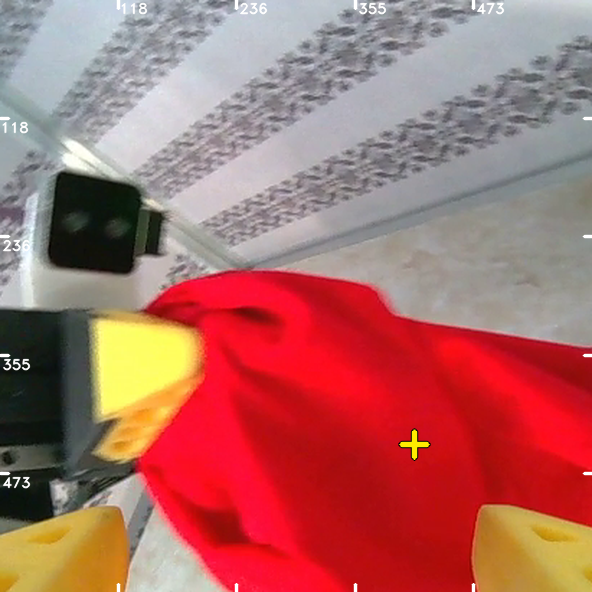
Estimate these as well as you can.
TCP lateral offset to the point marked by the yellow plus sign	right 1.5 inches
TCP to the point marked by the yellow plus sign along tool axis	3.1 inches
